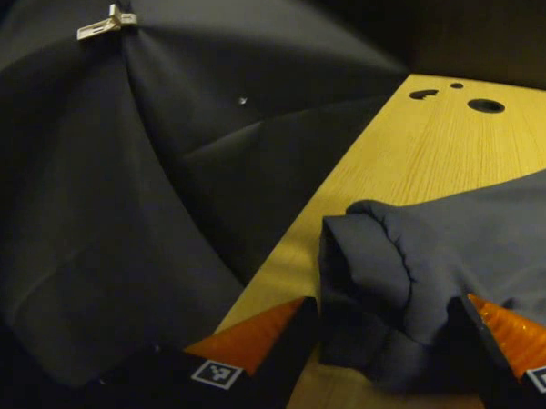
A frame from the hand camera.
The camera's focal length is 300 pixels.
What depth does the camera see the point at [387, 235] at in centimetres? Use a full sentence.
Measured from the camera, the point at [387, 235] is 14.6 centimeters away.

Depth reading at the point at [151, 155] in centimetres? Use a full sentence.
The distance from the camera to the point at [151, 155] is 43.2 centimeters.

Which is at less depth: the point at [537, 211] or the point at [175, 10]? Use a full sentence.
For the point at [537, 211] versus the point at [175, 10], closer to the camera is the point at [537, 211].

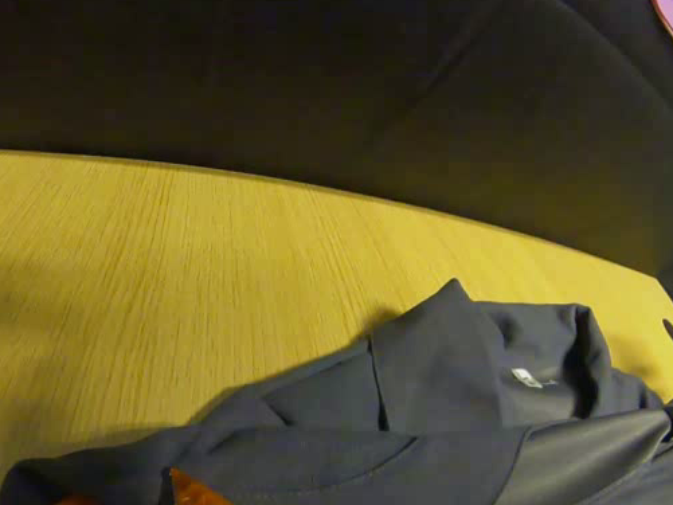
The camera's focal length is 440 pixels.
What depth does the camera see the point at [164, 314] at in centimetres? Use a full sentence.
Measured from the camera, the point at [164, 314] is 19.0 centimeters away.

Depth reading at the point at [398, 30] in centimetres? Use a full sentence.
The distance from the camera to the point at [398, 30] is 23.3 centimeters.

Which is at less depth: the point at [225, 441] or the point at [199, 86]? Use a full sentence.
For the point at [225, 441] versus the point at [199, 86], closer to the camera is the point at [225, 441].

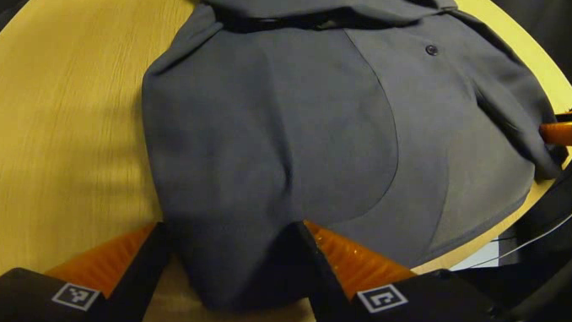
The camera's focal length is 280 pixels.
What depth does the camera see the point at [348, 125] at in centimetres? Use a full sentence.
Measured from the camera, the point at [348, 125] is 18.1 centimeters away.

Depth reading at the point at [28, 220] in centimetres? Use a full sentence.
The distance from the camera to the point at [28, 220] is 11.8 centimeters.

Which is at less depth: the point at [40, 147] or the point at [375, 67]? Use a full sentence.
For the point at [40, 147] versus the point at [375, 67], closer to the camera is the point at [40, 147].

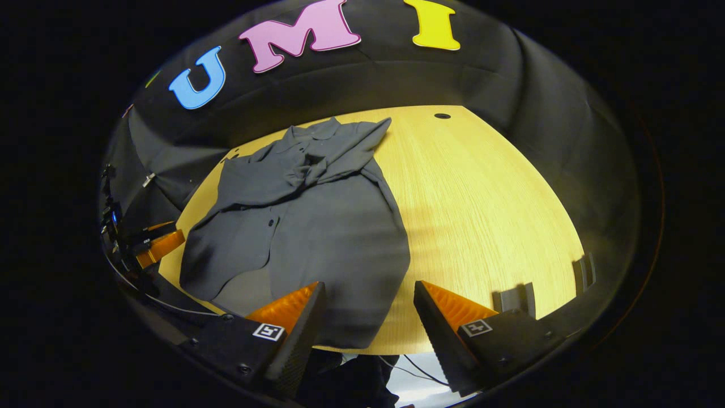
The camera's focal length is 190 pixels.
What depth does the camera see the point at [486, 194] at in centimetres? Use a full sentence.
Measured from the camera, the point at [486, 194] is 24.3 centimeters away.

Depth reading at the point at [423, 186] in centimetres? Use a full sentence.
The distance from the camera to the point at [423, 186] is 28.3 centimeters.

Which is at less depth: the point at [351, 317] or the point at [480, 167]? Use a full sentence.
For the point at [351, 317] versus the point at [480, 167], closer to the camera is the point at [351, 317].

